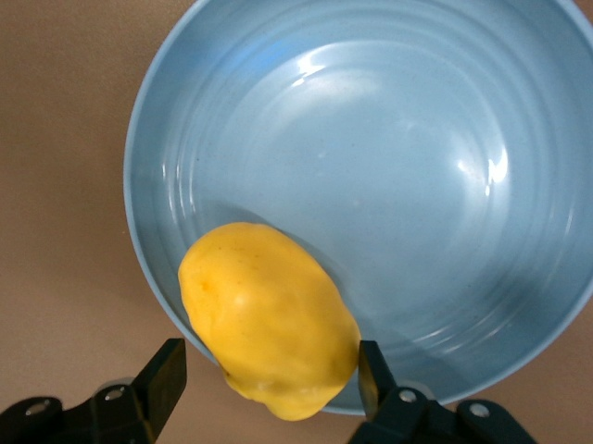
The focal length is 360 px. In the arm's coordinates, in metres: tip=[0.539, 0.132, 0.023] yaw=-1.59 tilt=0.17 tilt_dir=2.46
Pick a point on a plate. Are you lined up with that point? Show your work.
Plate: pixel (410, 138)
Going straight down, the gripper lands at: (275, 353)
Error right in the picture: about 0.059 m
Error up in the picture: about 0.095 m
Picture right, in the arm's axes = (cos(yaw), sin(yaw)) = (cos(-1.59), sin(-1.59)) = (-0.019, -1.000)
Picture up, in the arm's axes = (-sin(yaw), cos(yaw)) = (1.000, -0.019)
Move = error right * picture right + error up * picture up = 0.059 * (-0.019, -1.000) + 0.095 * (1.000, -0.019) = (0.094, -0.061) m
Target = tip + move = (0.539, 0.132) + (0.094, -0.061) = (0.633, 0.071) m
Length of the move = sqrt(0.094^2 + (-0.061)^2) = 0.112 m
Lined up (within 0.02 m)? 0.112 >= 0.02, so no
